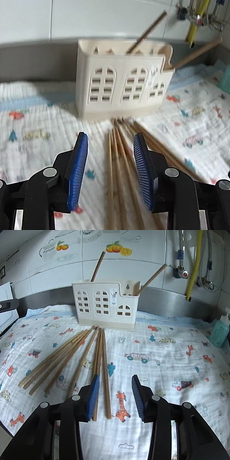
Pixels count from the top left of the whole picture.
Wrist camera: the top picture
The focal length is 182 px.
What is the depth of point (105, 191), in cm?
23.4
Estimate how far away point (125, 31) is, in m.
0.460
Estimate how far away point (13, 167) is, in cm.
23.4
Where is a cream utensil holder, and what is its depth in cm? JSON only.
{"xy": [123, 81], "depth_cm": 31.7}
